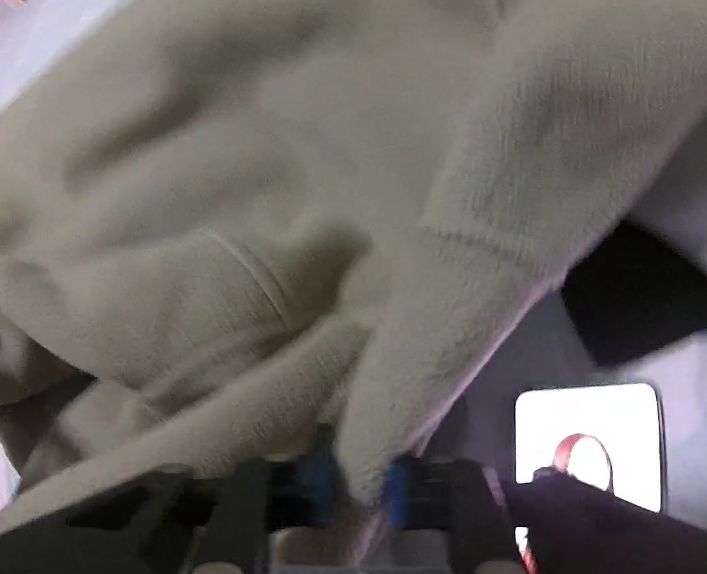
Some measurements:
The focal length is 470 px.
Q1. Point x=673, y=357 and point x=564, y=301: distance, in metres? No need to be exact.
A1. ~0.06 meters

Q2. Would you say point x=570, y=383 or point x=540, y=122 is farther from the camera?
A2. point x=570, y=383

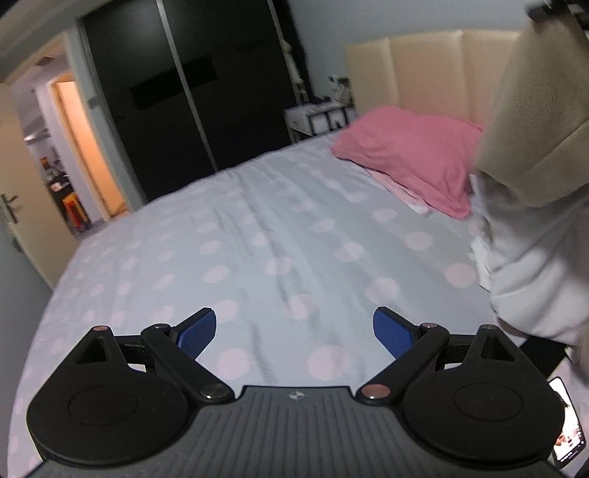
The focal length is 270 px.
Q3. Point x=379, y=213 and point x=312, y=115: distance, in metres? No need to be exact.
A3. ~1.26 meters

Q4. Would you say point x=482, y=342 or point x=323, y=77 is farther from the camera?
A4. point x=323, y=77

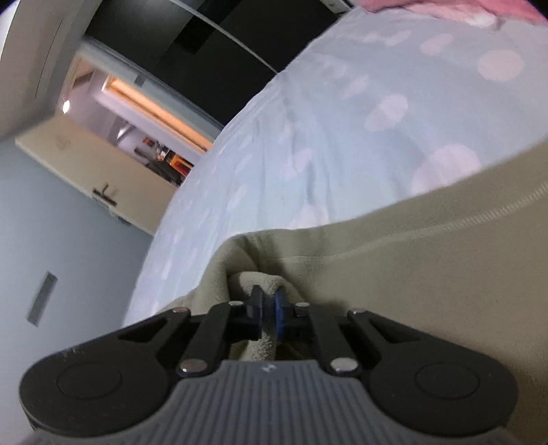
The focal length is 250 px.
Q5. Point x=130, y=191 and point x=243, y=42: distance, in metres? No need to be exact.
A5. ~1.78 meters

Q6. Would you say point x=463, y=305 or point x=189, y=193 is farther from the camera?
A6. point x=189, y=193

